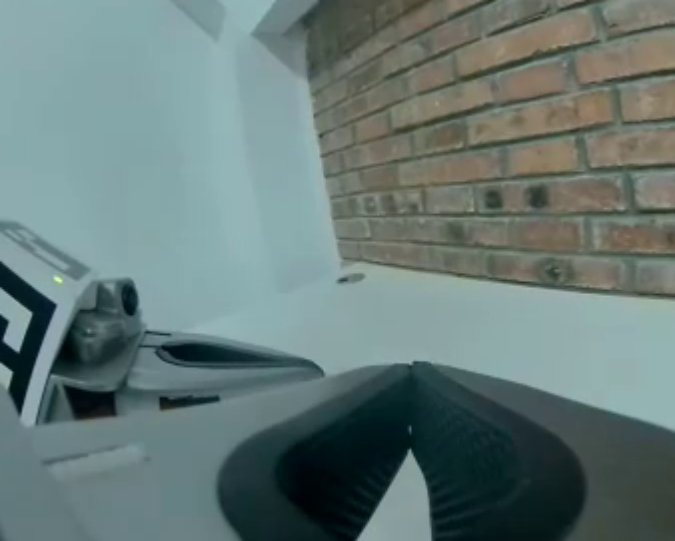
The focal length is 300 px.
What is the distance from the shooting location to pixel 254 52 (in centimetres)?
70.0

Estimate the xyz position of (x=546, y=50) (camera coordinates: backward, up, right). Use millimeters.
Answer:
(-283, 305, 276)

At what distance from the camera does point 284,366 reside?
170 millimetres

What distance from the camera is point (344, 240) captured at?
84.6cm

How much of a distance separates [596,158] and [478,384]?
39.6 centimetres

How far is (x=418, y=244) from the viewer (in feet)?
2.023

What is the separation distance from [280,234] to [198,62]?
0.561 m

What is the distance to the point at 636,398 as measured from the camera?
0.583 feet

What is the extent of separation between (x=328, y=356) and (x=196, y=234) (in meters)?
0.594

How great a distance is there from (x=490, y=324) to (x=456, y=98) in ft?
1.231

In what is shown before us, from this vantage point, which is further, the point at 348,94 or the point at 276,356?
the point at 348,94

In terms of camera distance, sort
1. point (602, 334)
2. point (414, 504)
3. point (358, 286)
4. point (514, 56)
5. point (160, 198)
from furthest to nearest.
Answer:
point (160, 198)
point (358, 286)
point (514, 56)
point (602, 334)
point (414, 504)

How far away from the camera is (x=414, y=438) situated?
0.104 m

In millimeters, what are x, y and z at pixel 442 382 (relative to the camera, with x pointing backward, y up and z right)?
(-93, -38, 33)

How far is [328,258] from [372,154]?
0.342 meters

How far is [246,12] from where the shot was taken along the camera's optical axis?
0.641 m

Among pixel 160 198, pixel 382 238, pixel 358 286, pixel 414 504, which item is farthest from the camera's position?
pixel 160 198

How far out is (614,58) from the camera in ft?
0.706

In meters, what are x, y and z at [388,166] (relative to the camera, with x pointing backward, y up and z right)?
(-0.616, 0.223, 0.104)

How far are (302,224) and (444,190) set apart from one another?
433 millimetres

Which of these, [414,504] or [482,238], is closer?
[414,504]

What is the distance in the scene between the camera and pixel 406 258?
2.166 feet

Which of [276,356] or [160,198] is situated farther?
[160,198]
